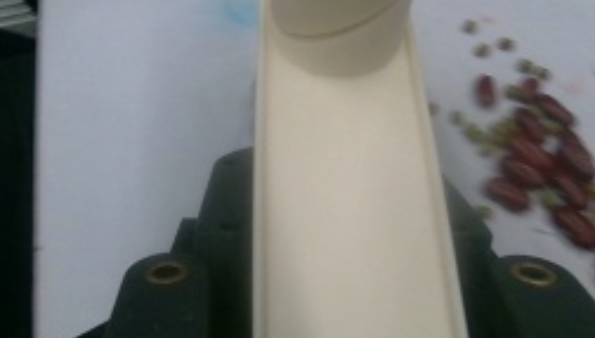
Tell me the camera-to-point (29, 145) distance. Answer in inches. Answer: Approx. 8.2 in
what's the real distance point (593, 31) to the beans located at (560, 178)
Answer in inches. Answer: Approx. 2.9 in
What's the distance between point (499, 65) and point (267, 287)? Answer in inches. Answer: Approx. 6.2 in
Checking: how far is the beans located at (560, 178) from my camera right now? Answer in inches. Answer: Approx. 6.6 in
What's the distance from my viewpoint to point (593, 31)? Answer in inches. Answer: Approx. 8.1 in
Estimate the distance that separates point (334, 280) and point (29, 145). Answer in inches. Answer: Approx. 7.0 in
